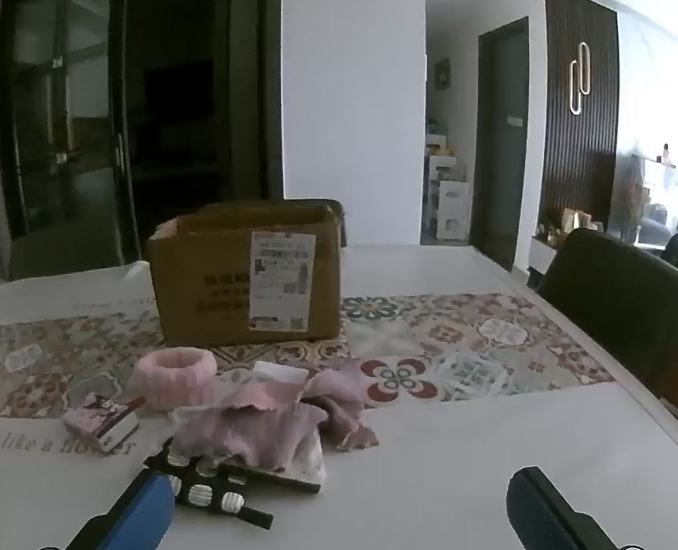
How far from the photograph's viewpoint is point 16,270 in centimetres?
87.2

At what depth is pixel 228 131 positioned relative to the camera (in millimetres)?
1747

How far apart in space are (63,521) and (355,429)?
0.892ft

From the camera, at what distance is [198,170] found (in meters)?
1.783

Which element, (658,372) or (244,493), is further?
(658,372)

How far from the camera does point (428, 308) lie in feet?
2.036

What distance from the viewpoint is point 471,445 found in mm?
334

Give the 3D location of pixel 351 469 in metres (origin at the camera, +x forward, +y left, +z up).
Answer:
(0.310, -0.011, -0.161)

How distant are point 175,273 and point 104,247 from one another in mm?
611

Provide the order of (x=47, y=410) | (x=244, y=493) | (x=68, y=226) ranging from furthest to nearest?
(x=68, y=226) → (x=47, y=410) → (x=244, y=493)

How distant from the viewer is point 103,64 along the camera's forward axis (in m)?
1.497

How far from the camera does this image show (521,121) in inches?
112.07

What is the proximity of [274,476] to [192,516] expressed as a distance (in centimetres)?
7.4

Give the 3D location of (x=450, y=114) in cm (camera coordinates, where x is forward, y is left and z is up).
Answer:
(395.1, -113.9, 172.4)

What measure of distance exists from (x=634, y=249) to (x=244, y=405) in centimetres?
66.8

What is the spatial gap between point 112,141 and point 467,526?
198.2cm

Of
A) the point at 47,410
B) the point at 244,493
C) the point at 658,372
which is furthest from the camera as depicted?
the point at 658,372

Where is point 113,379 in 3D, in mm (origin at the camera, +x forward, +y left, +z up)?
(436, 281, -117)

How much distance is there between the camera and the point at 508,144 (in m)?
3.124

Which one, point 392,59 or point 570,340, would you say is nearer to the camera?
point 570,340

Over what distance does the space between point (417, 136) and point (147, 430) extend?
1.608 metres

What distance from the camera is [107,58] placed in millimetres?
1488
